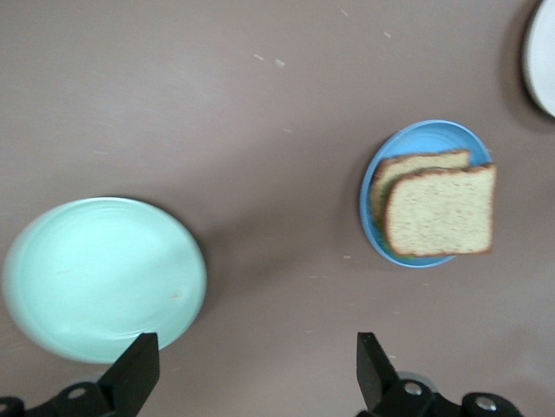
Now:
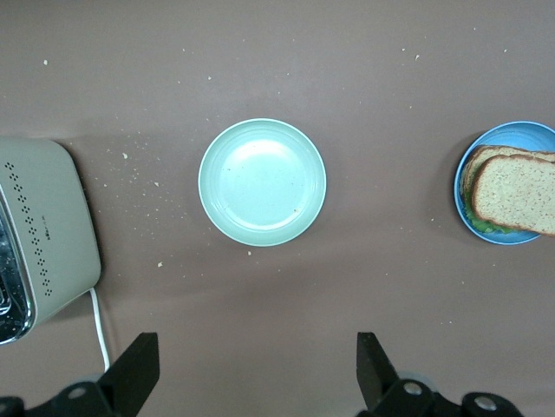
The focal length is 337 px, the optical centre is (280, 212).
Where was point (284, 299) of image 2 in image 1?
[192, 399]
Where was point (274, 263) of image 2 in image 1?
[165, 364]
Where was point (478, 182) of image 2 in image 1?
[388, 213]
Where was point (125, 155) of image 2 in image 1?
out of view
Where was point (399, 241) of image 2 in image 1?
[313, 293]
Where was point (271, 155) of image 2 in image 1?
[116, 239]
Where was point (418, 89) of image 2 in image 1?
[292, 106]
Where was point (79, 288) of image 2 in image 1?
out of view
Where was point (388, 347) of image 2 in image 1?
[329, 407]
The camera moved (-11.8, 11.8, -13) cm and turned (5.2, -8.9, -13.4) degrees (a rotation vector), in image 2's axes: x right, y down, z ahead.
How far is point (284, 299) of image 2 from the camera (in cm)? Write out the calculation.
Match in image 1: (192, 399)
Lens distortion: small
With the camera's turn undone = (192, 399) rotated by (-5.2, 8.9, 13.4) degrees = (198, 412)
Parallax in y = 412 - 299 = 113 px
Pixels from centre = 412 - 212 = 200 px
Depth = (focal length * move down - pixels from centre * move ahead) / parallax = (337 * 11.8 - 200 * (-13)) / 113 = (3976.6 - (-2600)) / 113 = 6576.6 / 113 = 58.2 cm
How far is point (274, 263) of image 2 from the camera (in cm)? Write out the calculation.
Match in image 1: (165, 364)
Lens distortion: small
With the camera's turn undone = (165, 364) rotated by (-5.2, 8.9, 13.4) degrees = (182, 369)
Parallax in y = 369 - 263 = 106 px
Pixels from centre = 369 - 212 = 157 px
Depth = (focal length * move down - pixels from centre * move ahead) / parallax = (337 * 11.8 - 157 * (-13)) / 106 = (3976.6 - (-2041)) / 106 = 6017.6 / 106 = 56.8 cm
